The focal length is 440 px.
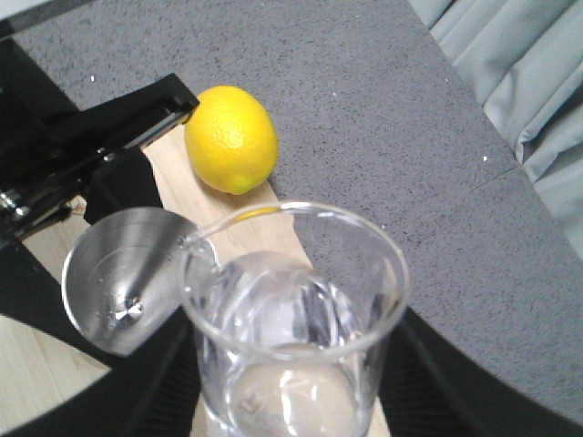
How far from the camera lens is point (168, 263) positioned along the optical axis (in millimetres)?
145

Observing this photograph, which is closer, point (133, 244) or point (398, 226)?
point (133, 244)

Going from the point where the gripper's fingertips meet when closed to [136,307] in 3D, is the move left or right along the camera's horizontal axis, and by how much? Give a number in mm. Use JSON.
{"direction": "left", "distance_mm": 50}

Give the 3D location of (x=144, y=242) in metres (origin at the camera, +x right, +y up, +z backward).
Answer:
(-0.048, -0.011, -0.142)

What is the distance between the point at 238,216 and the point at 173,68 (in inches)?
11.74

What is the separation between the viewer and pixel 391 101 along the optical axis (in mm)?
492

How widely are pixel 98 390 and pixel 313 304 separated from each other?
83 mm

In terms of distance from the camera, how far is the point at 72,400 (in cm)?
7.2

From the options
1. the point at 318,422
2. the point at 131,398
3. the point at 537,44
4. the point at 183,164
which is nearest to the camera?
the point at 131,398

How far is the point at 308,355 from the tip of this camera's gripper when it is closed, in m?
0.015

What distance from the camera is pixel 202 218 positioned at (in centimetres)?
32.8

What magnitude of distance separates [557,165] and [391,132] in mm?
199

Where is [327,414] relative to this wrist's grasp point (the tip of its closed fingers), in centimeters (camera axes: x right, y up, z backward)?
(0.9, -2.6, -1.0)

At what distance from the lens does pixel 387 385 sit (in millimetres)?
105

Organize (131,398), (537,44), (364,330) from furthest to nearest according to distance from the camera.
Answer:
(537,44) > (364,330) > (131,398)

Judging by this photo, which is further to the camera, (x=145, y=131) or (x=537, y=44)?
(x=537, y=44)

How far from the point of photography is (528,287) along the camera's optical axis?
0.466 m

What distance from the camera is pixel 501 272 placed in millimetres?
459

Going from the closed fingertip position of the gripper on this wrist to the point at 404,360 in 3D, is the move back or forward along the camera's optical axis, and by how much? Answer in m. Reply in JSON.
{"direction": "back", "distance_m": 0.025}

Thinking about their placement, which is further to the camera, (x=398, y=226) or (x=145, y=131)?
(x=398, y=226)

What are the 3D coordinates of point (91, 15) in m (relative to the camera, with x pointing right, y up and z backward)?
(-0.172, 0.163, -0.380)

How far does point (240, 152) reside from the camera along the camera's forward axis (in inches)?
11.49

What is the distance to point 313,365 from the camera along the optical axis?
120 mm

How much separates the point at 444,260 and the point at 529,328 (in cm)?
11.0

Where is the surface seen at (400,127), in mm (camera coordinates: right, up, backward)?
(114, 87, -482)

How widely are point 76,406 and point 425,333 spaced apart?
6.6 cm

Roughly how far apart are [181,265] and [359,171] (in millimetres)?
338
